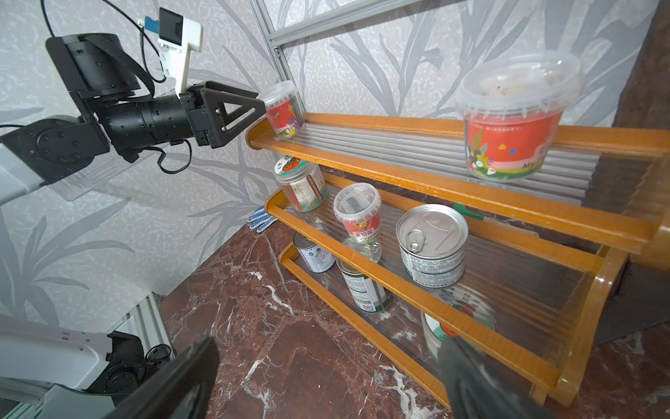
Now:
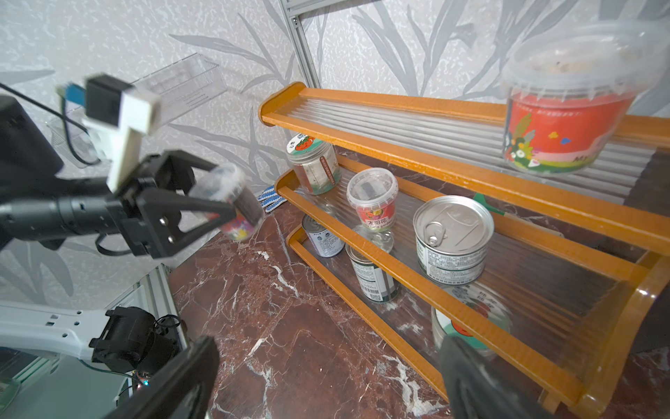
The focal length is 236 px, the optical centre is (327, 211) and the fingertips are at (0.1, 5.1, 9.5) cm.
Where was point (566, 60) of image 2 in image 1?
[505, 84]
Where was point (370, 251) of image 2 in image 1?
[359, 262]
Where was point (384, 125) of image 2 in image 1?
[363, 143]
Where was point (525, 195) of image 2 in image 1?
[485, 199]
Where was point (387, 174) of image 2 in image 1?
[370, 188]
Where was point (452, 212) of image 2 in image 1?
[430, 220]
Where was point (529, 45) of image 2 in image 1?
[475, 72]
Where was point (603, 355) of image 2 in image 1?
[573, 340]
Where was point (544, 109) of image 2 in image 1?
[491, 126]
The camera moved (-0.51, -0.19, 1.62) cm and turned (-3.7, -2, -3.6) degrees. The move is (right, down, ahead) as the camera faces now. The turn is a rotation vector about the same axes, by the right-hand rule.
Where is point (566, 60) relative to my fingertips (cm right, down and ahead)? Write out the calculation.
In image 1: (505, 84)
Lens distortion: small
Corrected for the turn = (505, 84) rotated by (3.7, 2, 3.6) degrees = (534, 72)
Disparity in x = 534 - 566 = -32 px
Pixels from centre = 534 - 327 = 207 px
Depth = (focal length * move right - pixels from centre * move ahead) / disparity = (236 * (-0.51) - 207 * 1.62) / (-32) = (-120.36 - 335.34) / (-32) = -455.7 / (-32) = 14.2 cm
Right of the camera: about 14.5 cm
Down from the camera: about -8.5 cm
From the fingertips = (right, down, depth) - fingertips = (14.5, -8.5, 14.2) - (0.1, 5.1, 9.5) = (14.4, -13.6, 4.7) cm
Is that point where the fingertips would close? no
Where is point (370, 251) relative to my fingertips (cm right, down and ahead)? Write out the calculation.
In image 1: (359, 262)
Lens distortion: small
Corrected for the turn = (359, 262) rotated by (3.7, 2, 3.6) degrees = (364, 249)
Disparity in x = 364 - 370 = -6 px, too small to triangulate
Estimated depth: about 32.8 cm
Right of the camera: about 6.0 cm
Down from the camera: about 5.2 cm
From the fingertips = (right, down, depth) - fingertips = (6.0, 5.2, 32.8) - (0.1, 5.1, 9.5) = (5.9, 0.1, 23.3) cm
Is that point where the fingertips would close? no
